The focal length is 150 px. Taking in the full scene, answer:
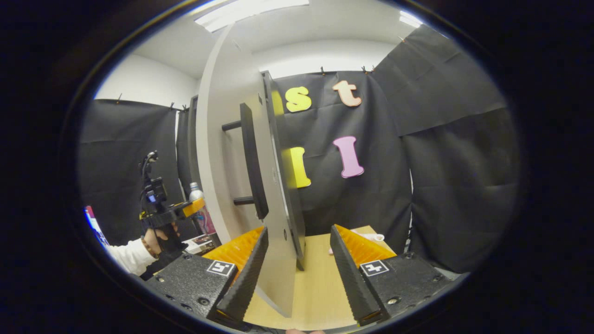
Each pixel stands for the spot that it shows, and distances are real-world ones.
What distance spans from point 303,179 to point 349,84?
94.8cm

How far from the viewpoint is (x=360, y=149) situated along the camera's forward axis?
3.143ft

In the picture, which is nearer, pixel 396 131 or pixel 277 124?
pixel 277 124

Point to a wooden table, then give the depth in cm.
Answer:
[319,278], 47.0 cm

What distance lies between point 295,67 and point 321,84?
0.37m

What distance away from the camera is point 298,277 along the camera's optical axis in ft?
1.61

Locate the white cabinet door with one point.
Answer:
[222,153]

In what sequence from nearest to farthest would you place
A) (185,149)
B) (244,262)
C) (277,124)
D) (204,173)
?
(244,262)
(204,173)
(277,124)
(185,149)

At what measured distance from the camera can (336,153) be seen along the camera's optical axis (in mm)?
997

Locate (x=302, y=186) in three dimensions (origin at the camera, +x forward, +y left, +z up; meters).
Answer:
(1.031, -0.024, -0.125)

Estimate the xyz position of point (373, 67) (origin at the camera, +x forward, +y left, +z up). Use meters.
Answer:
(0.892, -0.660, 1.032)

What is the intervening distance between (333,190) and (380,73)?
1.14 metres

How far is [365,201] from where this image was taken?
3.199 ft

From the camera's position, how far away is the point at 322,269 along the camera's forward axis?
533 millimetres

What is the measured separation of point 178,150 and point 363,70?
1.89 m

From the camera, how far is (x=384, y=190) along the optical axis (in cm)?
94.6

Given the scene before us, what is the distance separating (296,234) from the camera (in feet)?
1.62

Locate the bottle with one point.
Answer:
(197, 192)

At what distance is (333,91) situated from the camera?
3.294 ft

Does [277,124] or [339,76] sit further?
[339,76]
